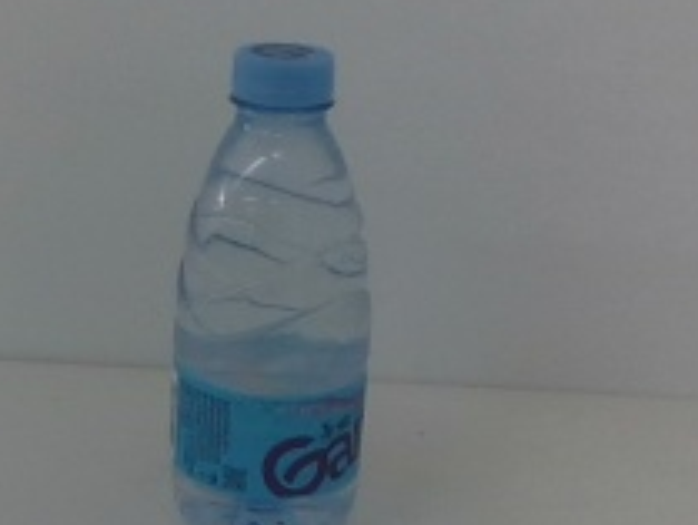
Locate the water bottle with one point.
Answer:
(272, 299)

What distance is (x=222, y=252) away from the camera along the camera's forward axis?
0.485 metres

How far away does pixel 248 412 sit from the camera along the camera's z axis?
0.487m

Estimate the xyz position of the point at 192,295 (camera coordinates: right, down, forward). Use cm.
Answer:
(-5.1, 1.1, 49.3)

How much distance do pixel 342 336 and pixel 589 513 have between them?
13.0cm

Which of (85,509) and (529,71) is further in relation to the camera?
(529,71)

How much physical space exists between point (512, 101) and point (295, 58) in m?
0.156

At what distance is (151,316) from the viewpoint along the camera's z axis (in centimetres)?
64.0

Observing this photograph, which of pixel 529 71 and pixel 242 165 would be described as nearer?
pixel 242 165

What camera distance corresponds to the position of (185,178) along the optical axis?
61.9 centimetres

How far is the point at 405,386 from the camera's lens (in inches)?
25.82

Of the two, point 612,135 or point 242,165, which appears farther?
point 612,135

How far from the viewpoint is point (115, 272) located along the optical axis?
632 mm

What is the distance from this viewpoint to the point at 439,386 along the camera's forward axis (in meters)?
0.658

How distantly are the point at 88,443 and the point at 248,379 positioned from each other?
120 mm

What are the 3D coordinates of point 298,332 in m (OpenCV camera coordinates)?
(-0.016, 0.022, 0.485)

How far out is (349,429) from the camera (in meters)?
0.508

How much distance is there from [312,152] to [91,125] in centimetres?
15.7
